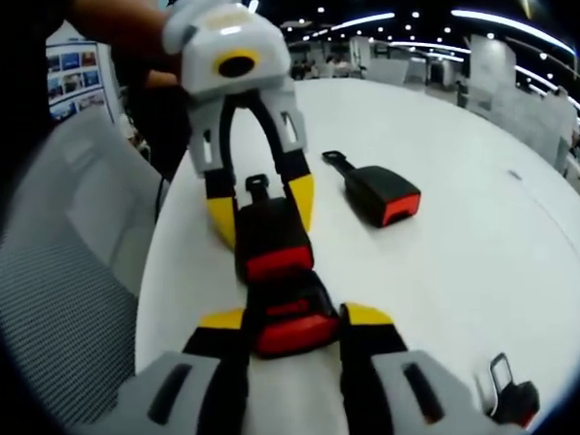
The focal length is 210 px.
In terms of distance to the camera, between the surface at (413, 329) and the surface at (233, 256) the larger belongs to the surface at (233, 256).
The estimated depth of the surface at (372, 130) from the camera is 358 mm.
Depth-wise, the surface at (386, 115) exceeds the surface at (396, 291) by 319 mm.
Out of the surface at (158, 216) and the surface at (295, 377), the one further from the camera is the surface at (158, 216).
